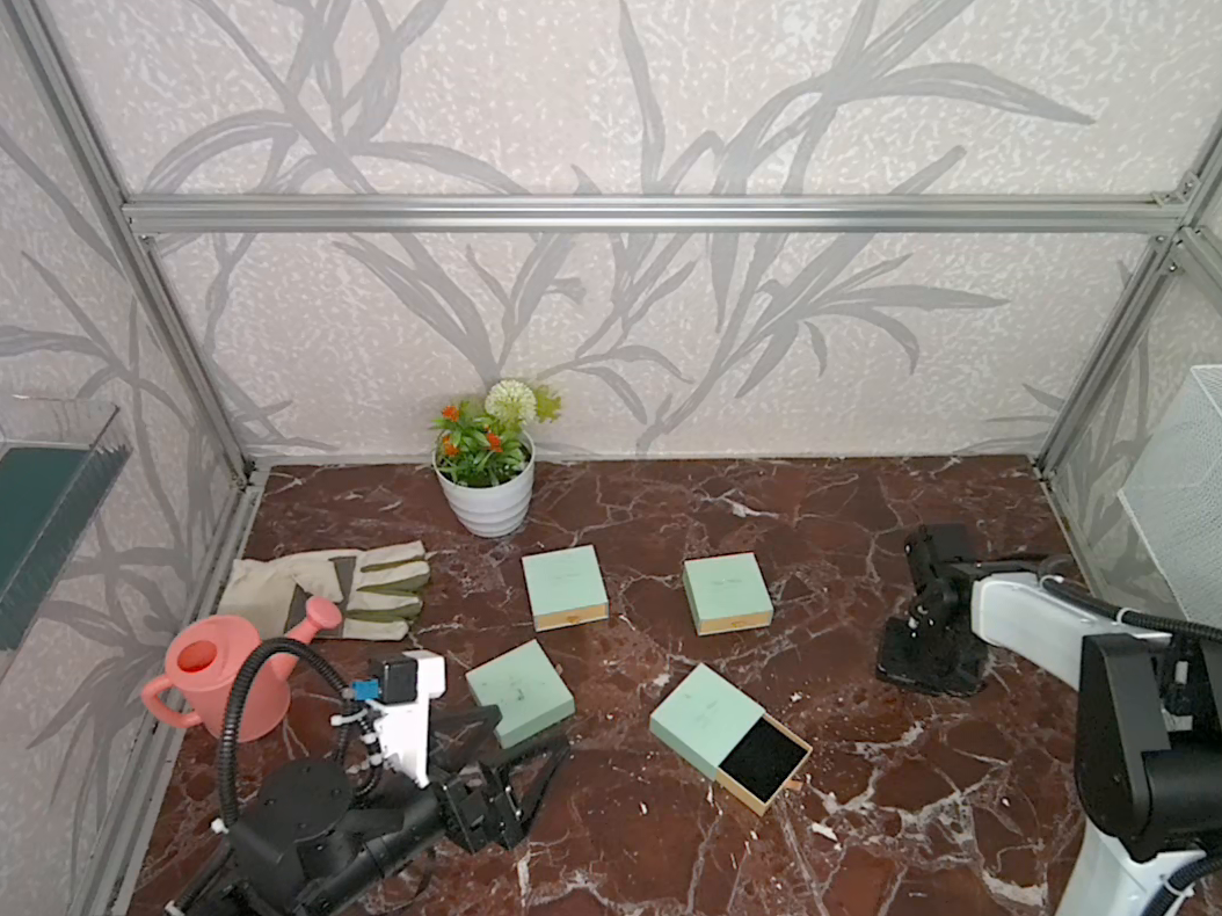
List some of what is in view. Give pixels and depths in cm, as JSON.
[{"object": "mint jewelry box", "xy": [728, 594], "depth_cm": 105.5}, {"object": "beige gardening gloves", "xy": [377, 590], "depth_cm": 107.9}, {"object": "potted plant white pot", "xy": [502, 508], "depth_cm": 109.5}]
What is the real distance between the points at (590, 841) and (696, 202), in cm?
71.1
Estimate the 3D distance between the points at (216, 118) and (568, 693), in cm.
72.1
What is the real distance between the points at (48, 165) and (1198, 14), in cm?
114.9
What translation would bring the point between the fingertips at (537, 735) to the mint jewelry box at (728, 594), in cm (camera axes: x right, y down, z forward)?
20.5, -8.8, 37.2
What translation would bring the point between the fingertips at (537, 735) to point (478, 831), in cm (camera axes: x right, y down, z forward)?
-3.5, 4.9, -8.2
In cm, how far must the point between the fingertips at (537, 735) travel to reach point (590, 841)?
26.2
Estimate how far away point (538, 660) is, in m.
0.98
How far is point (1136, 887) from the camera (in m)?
0.56
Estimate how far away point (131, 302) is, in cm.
101.7
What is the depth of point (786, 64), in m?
0.86
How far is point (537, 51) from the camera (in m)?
0.85
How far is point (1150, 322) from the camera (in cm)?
105.2
